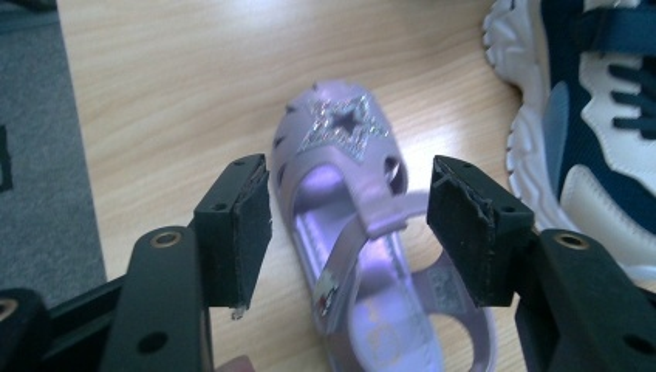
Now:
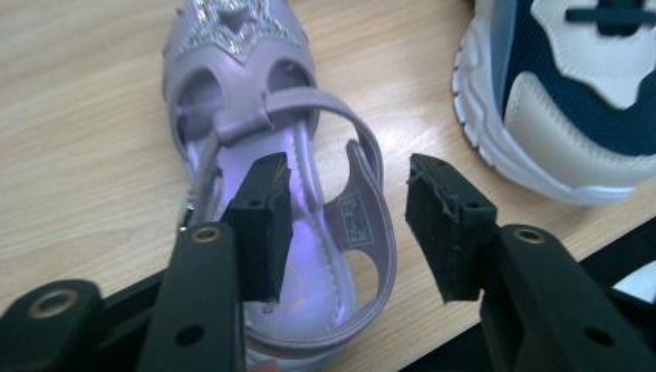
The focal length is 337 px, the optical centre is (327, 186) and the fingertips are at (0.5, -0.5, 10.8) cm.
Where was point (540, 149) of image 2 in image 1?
[595, 231]
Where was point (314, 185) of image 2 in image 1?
[406, 257]
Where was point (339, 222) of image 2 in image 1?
[427, 290]
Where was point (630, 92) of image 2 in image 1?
out of view
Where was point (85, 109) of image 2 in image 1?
[204, 180]
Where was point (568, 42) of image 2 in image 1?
[616, 143]
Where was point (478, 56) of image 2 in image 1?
[532, 143]
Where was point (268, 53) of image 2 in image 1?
[378, 152]
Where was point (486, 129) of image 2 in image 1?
[542, 207]
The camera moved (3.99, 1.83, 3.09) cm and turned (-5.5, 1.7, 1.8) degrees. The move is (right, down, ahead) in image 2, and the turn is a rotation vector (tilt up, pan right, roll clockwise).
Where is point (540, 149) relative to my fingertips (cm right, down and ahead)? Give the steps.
Match in image 1: (595, 231)
Lens distortion: small
With the camera's turn undone = (595, 231) rotated by (5.5, -1.7, -1.8) degrees = (578, 190)
Parallax in y = 190 − 149 = 41 px
Pixels from centre = 190 − 186 = 4 px
Depth = (focal length × move down − pixels from centre × move ahead) / parallax = (337 × 1.83 − 4 × 3.09) / 41 = (616.71 − 12.36) / 41 = 604.35 / 41 = 14.7 cm
Right of the camera = (x − centre x) × depth / focal length = (540 − 327) × 14.7 / 337 = 9.3 cm
Down from the camera = (y − centre y) × depth / focal length = (149 − 186) × 14.7 / 337 = -1.6 cm
From the fingertips = (right, down, depth) − fingertips = (9.3, -1.6, 14.7) − (0.5, -0.5, 10.8) = (8.8, -1.1, 3.9) cm
Would closing now pinch that exact spot? no
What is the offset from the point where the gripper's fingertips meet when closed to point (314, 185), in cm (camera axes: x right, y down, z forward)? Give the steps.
Match in image 1: (406, 257)
Lens distortion: small
With the camera's turn undone = (406, 257) rotated by (5.5, -1.7, -1.8) degrees = (396, 221)
Parallax in x = 396 − 314 = 82 px
Pixels from centre = 396 − 327 = 69 px
Depth = (focal length × move right − pixels from centre × move ahead) / parallax = (337 × 3.99 − 69 × 3.09) / 82 = (1344.63 − 213.21) / 82 = 1131.42 / 82 = 13.8 cm
Right of the camera = (x − centre x) × depth / focal length = (314 − 327) × 13.8 / 337 = -0.5 cm
Down from the camera = (y − centre y) × depth / focal length = (185 − 186) × 13.8 / 337 = 0.0 cm
From the fingertips = (right, down, depth) − fingertips = (-0.5, 0.0, 13.8) − (0.5, -0.5, 10.8) = (-1.0, 0.5, 3.0) cm
Would closing now pinch that exact spot? no
